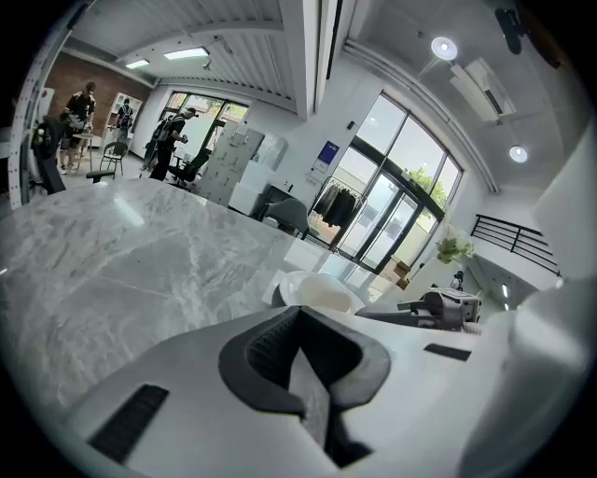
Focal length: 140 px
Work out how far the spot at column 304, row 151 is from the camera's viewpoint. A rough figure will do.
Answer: 272 cm.
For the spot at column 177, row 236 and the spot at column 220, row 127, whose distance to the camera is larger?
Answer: The spot at column 220, row 127.
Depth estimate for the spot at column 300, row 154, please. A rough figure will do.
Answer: 274 cm.
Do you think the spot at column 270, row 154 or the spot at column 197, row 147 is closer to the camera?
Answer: The spot at column 270, row 154.
